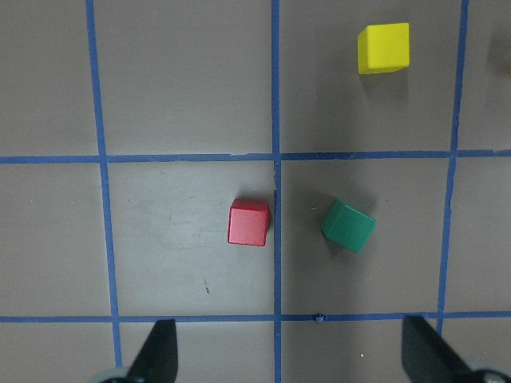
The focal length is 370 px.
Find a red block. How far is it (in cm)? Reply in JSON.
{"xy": [249, 215], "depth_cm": 47.0}
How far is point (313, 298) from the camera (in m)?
0.545
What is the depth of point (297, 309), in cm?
54.7
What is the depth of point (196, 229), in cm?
52.8
